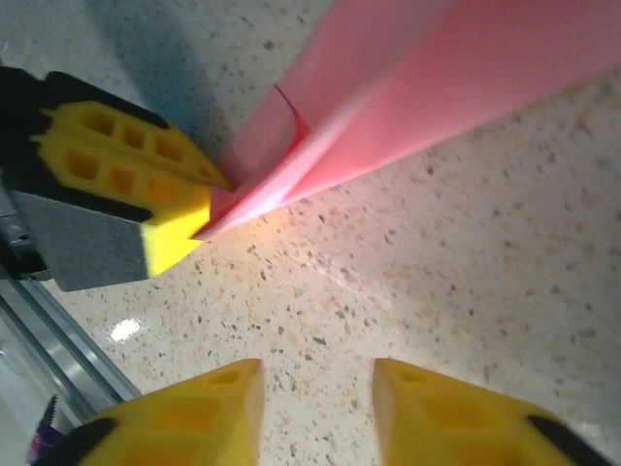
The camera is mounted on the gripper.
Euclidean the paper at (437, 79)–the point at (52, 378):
0.299 meters
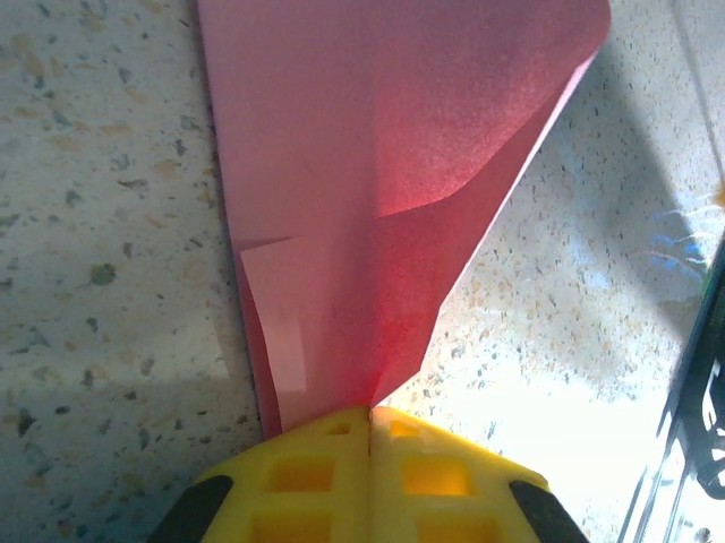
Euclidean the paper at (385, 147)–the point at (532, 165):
0.074 meters
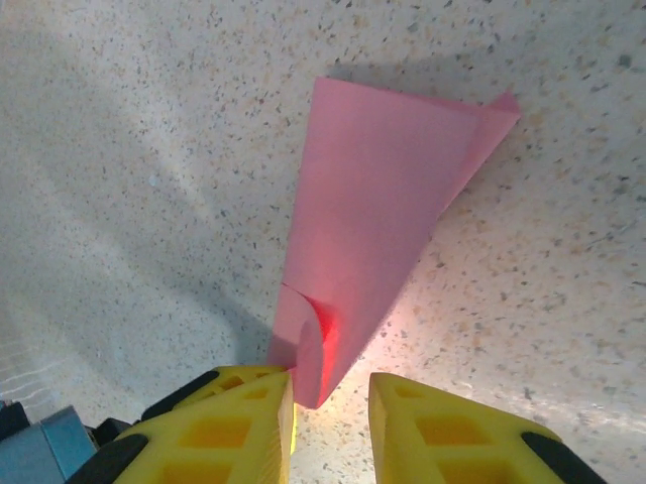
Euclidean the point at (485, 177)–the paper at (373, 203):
0.046 meters
